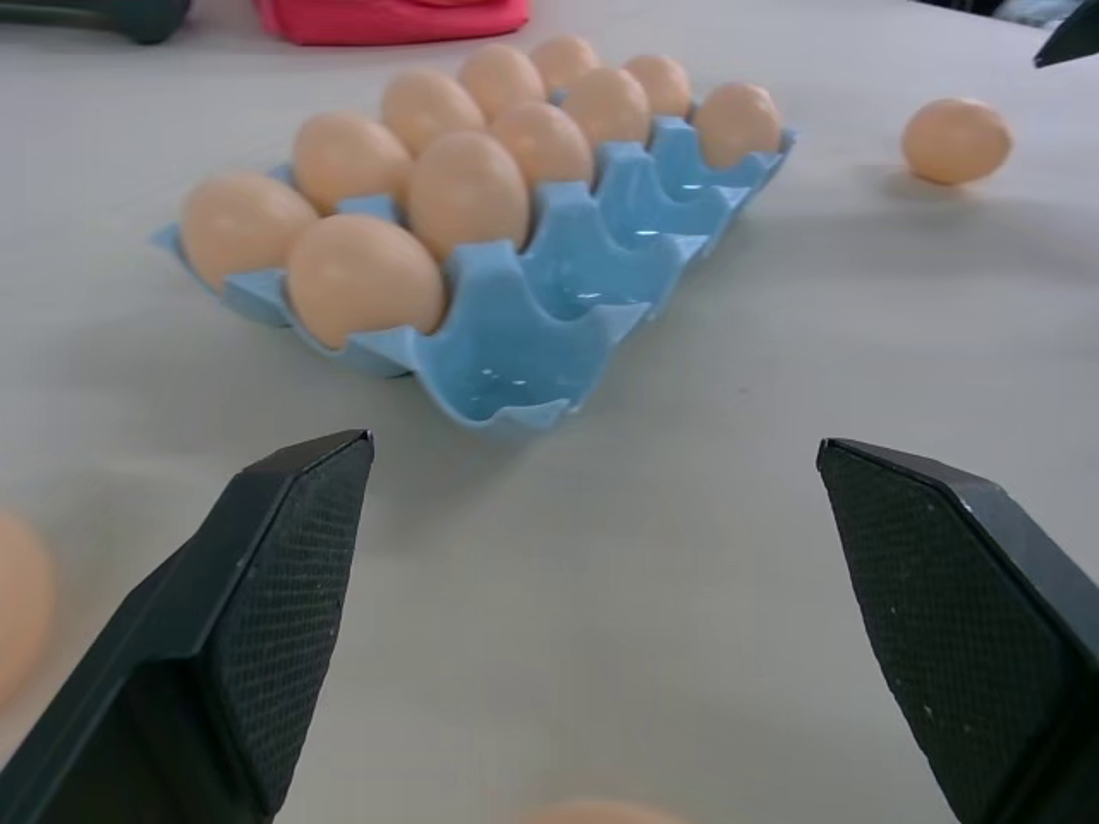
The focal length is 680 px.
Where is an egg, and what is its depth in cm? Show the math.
Pixel: (242, 222)
Edges: (183, 248), (303, 198)
Size in the image = sqrt((303 - 183)**2 + (248 - 198)**2) = 130 px
True size ~ 3.8 cm
Depth = focal length * true size / size in the image = 680 * 3.8 / 130 = 19.9 cm
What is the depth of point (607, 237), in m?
0.226
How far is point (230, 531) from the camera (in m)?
0.066
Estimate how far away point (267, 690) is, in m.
0.066
